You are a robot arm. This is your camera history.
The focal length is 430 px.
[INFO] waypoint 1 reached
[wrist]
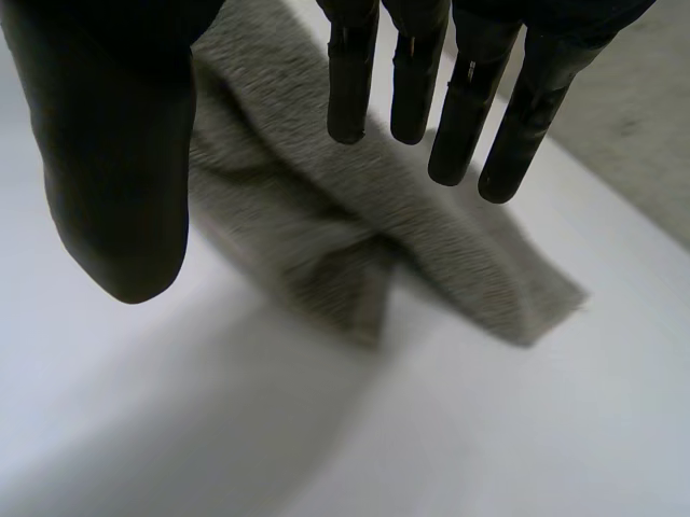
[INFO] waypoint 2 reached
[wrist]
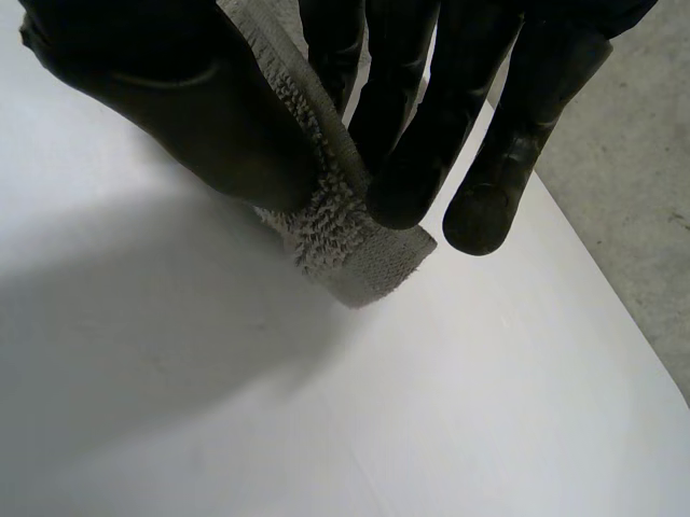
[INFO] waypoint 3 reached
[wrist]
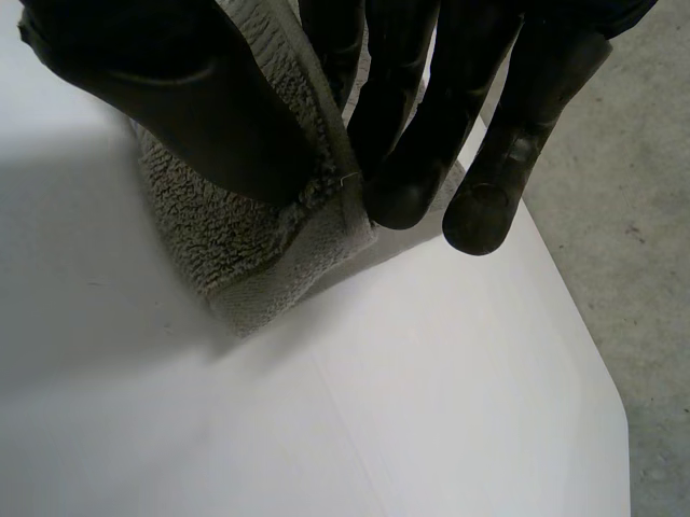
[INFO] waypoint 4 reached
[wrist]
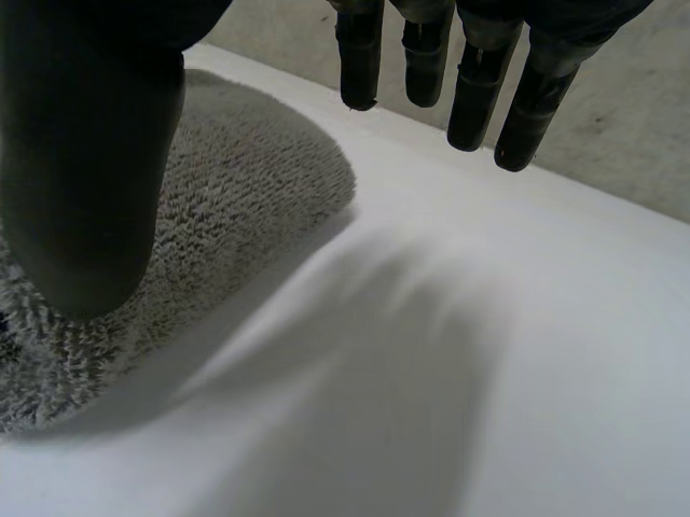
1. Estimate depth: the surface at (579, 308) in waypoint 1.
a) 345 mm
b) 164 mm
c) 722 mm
a) 345 mm
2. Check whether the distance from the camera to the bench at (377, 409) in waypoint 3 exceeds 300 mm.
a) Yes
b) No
b) No
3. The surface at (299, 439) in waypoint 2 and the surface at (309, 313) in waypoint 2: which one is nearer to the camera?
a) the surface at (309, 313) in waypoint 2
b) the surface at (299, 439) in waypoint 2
b) the surface at (299, 439) in waypoint 2
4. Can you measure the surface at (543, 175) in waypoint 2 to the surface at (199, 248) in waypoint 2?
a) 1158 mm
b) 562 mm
b) 562 mm
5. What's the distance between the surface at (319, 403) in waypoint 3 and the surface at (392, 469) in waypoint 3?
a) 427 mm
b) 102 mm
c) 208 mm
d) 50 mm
d) 50 mm
